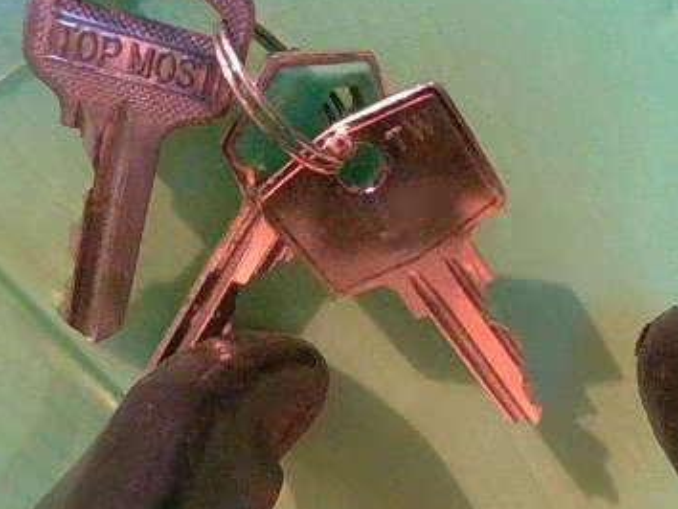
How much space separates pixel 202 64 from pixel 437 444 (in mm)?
69

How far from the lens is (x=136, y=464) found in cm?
7.1

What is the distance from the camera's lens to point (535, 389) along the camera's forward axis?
126mm

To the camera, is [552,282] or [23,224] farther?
[552,282]

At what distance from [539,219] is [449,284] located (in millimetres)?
26

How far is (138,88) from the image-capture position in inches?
3.45

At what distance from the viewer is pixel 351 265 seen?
97mm

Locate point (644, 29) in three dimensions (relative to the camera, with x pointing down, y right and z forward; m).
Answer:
(-0.035, 0.048, 0.119)

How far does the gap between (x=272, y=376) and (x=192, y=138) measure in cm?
3.1

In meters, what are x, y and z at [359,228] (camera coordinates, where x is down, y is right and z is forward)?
(-0.003, 0.003, 0.096)

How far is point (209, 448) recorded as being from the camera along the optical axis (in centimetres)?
7.6

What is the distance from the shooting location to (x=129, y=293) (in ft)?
0.315

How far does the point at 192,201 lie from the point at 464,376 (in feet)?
0.165

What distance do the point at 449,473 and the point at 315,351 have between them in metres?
0.036

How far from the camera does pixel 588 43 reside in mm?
117

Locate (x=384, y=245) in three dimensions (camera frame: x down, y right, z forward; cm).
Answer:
(-0.1, 0.6, 9.8)

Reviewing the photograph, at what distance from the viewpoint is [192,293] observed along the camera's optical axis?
0.329ft

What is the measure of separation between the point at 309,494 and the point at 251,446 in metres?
0.033

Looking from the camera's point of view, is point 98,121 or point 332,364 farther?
point 332,364

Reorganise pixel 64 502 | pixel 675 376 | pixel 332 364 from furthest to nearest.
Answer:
pixel 332 364, pixel 675 376, pixel 64 502

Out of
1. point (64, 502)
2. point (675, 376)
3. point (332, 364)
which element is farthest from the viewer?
point (332, 364)

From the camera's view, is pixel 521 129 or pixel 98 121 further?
pixel 521 129

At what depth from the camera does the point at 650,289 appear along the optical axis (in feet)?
0.425
